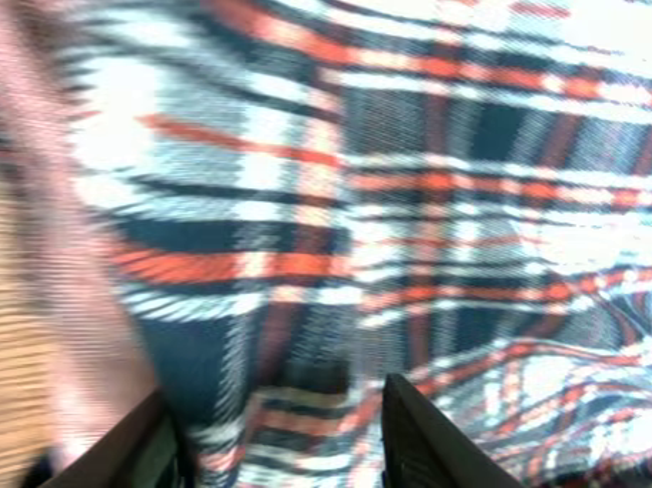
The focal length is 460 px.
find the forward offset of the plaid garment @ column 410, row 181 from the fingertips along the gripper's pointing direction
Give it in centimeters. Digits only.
6.2
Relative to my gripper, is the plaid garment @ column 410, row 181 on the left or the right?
right
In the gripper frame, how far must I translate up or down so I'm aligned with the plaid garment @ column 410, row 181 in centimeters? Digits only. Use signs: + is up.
2.4
